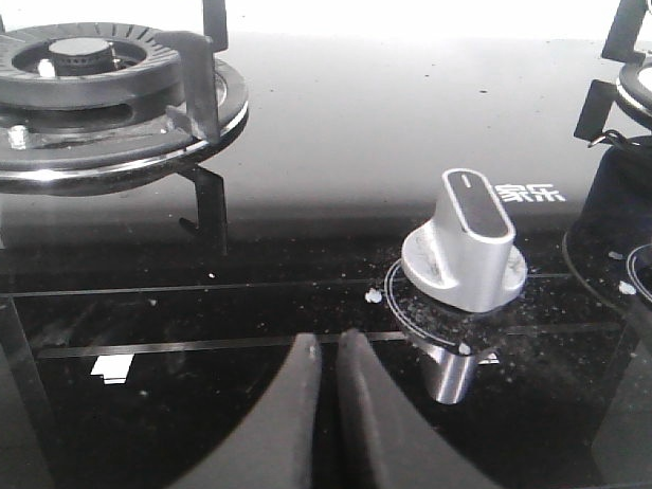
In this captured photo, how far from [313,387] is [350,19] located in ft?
1.78

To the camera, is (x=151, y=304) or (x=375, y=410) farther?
(x=151, y=304)

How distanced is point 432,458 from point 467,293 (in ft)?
0.34

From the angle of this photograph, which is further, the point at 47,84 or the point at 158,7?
the point at 158,7

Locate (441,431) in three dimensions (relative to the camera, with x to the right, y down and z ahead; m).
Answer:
(0.033, 0.053, 0.150)

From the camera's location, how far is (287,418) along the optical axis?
0.08 meters

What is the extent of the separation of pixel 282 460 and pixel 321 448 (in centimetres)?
8.4

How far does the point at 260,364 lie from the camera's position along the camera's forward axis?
0.553ft

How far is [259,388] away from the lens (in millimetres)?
161

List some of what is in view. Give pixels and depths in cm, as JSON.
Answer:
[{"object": "silver knob", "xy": [464, 254], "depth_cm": 16.3}]

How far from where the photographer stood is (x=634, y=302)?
0.20 meters

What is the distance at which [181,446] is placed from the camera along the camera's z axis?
0.14 metres

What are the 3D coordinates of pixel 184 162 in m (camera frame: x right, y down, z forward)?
(-0.074, -0.043, 0.271)

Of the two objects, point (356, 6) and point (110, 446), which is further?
point (356, 6)

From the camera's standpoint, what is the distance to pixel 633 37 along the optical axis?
0.40 m

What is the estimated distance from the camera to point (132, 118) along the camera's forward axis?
0.28 metres

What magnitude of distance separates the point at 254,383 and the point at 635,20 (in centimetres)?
39.9

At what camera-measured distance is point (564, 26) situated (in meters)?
0.55
